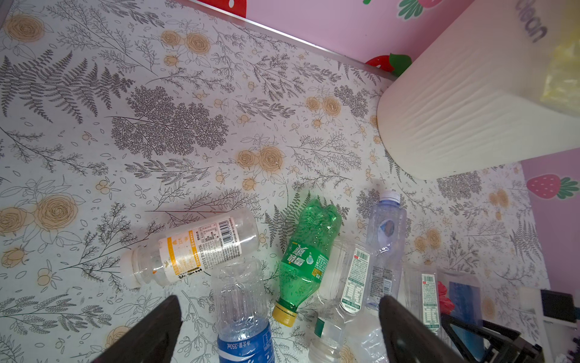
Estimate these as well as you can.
> Identify the green bottle and give its position relative to the camera as x, y, z in centimeters, using the axes x right, y down, z forward.
3.0, 8.4, 26.3
